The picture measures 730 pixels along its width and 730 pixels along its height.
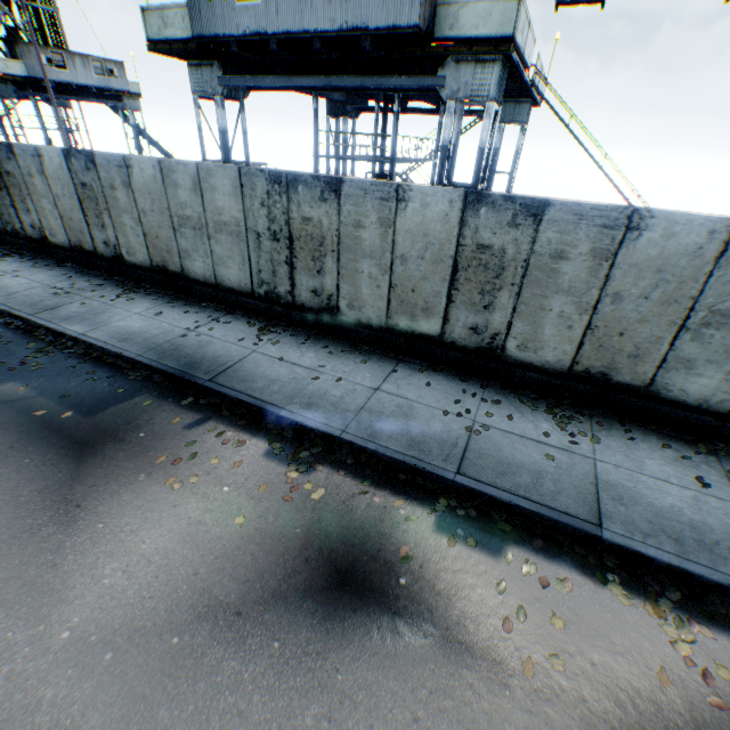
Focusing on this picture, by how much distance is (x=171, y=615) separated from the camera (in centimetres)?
375

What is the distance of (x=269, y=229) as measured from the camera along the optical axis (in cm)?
822

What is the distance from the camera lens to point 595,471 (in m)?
5.51

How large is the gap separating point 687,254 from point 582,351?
2.00m

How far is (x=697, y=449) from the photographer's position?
6.00 m

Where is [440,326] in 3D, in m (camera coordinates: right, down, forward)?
(1.56, -0.78, 7.50)

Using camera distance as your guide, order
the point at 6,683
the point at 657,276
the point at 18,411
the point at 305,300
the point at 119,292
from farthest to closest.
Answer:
the point at 119,292 > the point at 305,300 > the point at 18,411 > the point at 657,276 > the point at 6,683

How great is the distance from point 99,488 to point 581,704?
6014mm

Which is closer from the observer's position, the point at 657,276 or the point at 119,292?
the point at 657,276

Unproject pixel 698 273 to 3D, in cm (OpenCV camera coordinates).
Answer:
(488, -134, 534)

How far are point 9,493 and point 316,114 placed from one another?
47.7 feet

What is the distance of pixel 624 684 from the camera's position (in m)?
3.46

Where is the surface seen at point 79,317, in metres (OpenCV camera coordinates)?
(-6.97, -1.16, 8.91)

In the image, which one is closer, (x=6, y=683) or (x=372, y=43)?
(x=6, y=683)

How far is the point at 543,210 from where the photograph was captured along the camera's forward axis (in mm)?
5816

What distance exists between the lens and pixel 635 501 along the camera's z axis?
5.07 meters

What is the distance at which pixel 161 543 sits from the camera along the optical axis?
439 centimetres

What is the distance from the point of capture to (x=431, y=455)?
5.61 metres

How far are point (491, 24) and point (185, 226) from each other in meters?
8.85

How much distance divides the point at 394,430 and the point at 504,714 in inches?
139

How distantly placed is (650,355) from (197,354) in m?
8.49

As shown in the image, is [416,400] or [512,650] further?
[416,400]

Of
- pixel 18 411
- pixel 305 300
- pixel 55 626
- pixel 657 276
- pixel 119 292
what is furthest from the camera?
pixel 119 292
